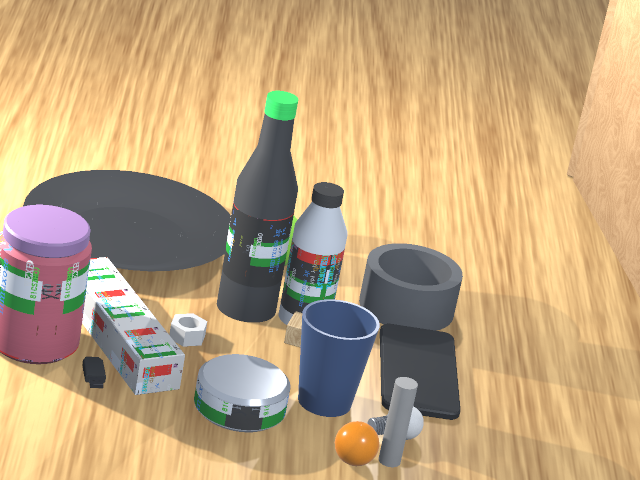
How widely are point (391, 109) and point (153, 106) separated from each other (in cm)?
30.8

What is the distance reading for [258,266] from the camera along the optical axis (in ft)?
6.532

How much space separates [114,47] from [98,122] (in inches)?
9.06

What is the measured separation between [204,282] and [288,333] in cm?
13.2

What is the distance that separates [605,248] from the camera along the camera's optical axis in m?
2.302

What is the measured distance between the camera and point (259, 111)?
2.476 m

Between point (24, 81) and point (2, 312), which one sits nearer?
point (2, 312)

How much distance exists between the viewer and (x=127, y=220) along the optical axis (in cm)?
215.9

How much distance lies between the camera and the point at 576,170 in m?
2.441

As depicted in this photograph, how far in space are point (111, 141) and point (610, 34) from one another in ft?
1.924

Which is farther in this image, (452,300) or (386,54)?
(386,54)

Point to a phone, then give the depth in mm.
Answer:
(422, 365), 1986 mm

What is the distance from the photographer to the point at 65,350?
74.33 inches

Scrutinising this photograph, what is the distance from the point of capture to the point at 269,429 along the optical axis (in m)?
1.854

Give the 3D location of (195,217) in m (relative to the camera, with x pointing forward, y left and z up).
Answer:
(2.175, 0.132, 0.024)

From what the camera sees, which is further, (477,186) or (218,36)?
(218,36)

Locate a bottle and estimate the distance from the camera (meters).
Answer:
[261, 219], 1.967 meters

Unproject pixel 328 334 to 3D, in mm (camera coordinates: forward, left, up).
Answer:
(1842, -8, -85)

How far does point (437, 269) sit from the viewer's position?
6.926 feet
